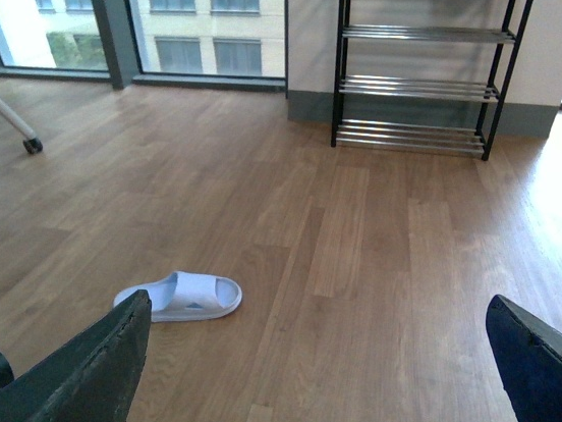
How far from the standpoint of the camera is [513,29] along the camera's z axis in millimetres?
1254

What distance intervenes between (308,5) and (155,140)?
70.7 cm

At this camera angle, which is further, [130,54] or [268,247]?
[130,54]

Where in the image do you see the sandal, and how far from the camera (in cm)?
(181, 297), 71.1 cm

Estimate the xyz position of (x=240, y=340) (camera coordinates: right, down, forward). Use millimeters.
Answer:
(-71, 230, 715)

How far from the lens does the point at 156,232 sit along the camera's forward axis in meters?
0.991

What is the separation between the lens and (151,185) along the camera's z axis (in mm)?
1195

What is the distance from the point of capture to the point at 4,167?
1.301 meters

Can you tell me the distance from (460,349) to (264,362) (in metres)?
0.339

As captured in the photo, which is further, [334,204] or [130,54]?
[130,54]

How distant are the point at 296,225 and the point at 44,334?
574 millimetres

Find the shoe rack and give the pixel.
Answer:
(424,61)

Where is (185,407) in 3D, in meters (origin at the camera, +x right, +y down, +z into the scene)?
(-0.145, 0.299, 0.614)

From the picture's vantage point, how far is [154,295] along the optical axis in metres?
0.735

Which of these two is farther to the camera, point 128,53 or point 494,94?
point 128,53

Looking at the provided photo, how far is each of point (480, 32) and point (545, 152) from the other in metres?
0.460

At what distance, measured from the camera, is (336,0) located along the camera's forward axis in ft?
4.317

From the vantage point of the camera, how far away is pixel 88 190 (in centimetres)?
117.5

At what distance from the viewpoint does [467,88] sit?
137.4 cm

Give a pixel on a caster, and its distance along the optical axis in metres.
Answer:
(31,145), 1.409 metres
